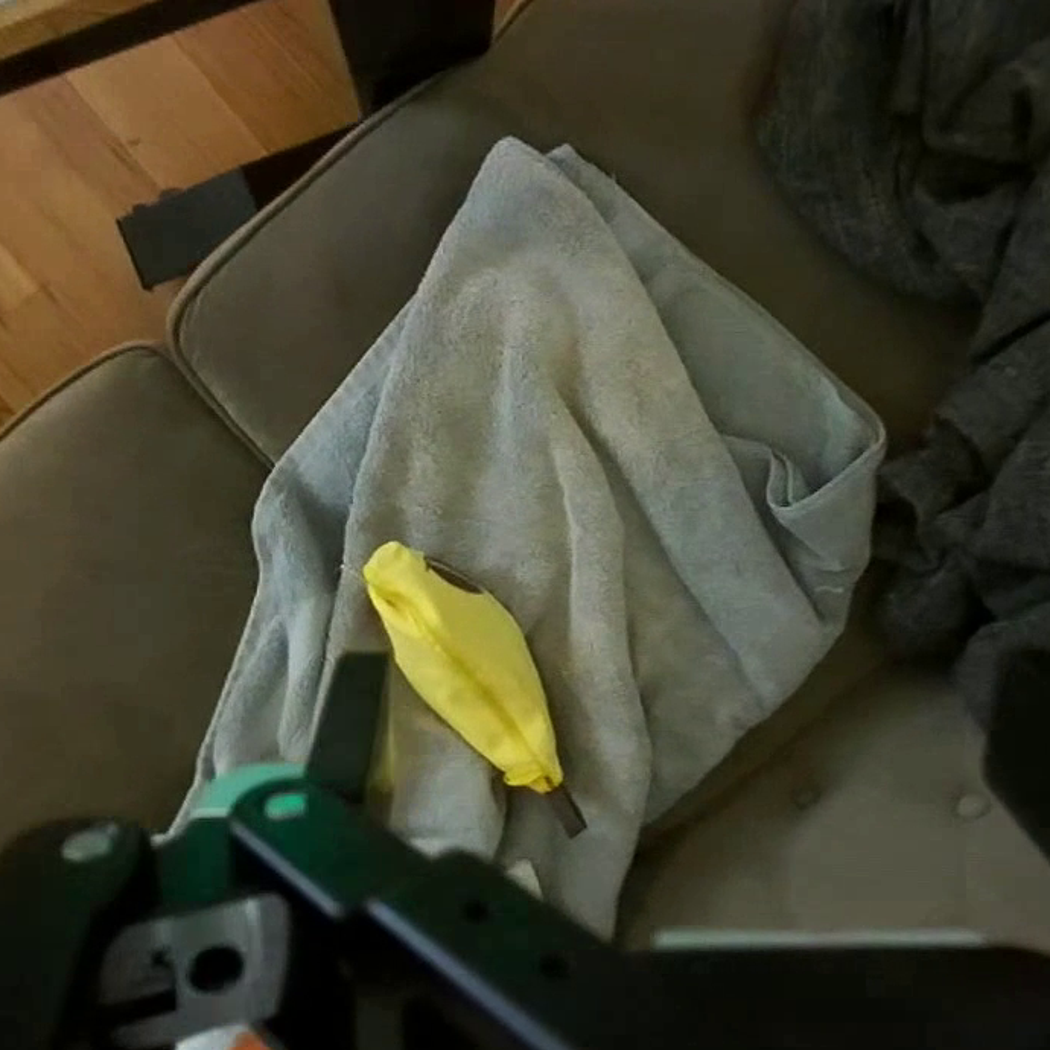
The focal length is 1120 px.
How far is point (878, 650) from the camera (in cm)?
84.5
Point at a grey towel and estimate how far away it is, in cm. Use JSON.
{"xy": [583, 431], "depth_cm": 76.6}
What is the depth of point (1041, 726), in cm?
14.6
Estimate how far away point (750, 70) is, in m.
0.749
